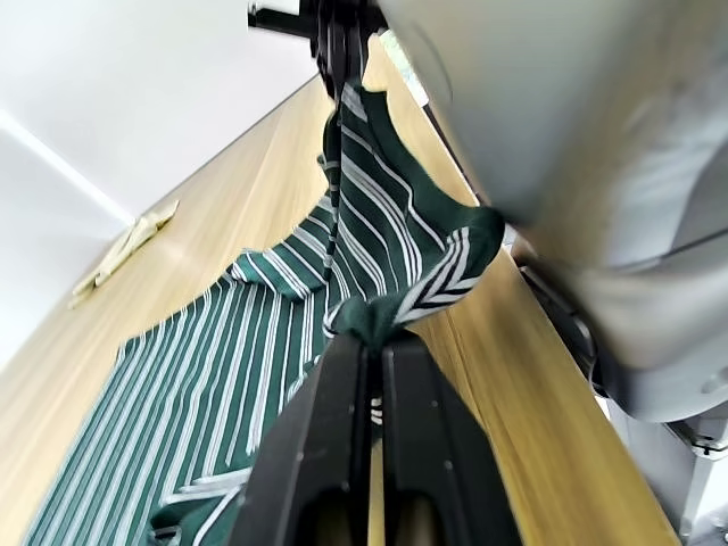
<question>How far is pixel (510, 423) from pixel (651, 146)?
Options: 7.0 cm | 10.1 cm</question>
<answer>10.1 cm</answer>
<question>What's farther from the viewpoint: pixel (651, 146) or pixel (163, 404)?
Options: pixel (651, 146) | pixel (163, 404)</question>
<answer>pixel (163, 404)</answer>
<question>Find the distance between pixel (510, 423) and the camera.
Options: 13.4 cm | 28.8 cm | 6.3 cm</question>
<answer>13.4 cm</answer>
<question>When you look at this photo, can you tell me which of the two, pixel (575, 395) or pixel (195, 402), is positioned farther away from the camera that took it?
Options: pixel (575, 395) | pixel (195, 402)</question>
<answer>pixel (195, 402)</answer>
<question>What's the camera depth reading for pixel (372, 305)?
Options: 8.8 cm | 4.0 cm | 6.0 cm</question>
<answer>8.8 cm</answer>
<question>Checking: how far is pixel (548, 370) from my camera right now?
Options: 3.5 cm | 7.0 cm | 13.9 cm | 1.8 cm</question>
<answer>13.9 cm</answer>
<question>What distance is there between pixel (163, 404) and pixel (195, 402)?
Options: 3.9 cm | 2.6 cm</question>
<answer>3.9 cm</answer>
<question>Distance between pixel (575, 395) and pixel (372, 305) please
Options: 9.3 cm | 4.0 cm | 6.1 cm</question>
<answer>9.3 cm</answer>
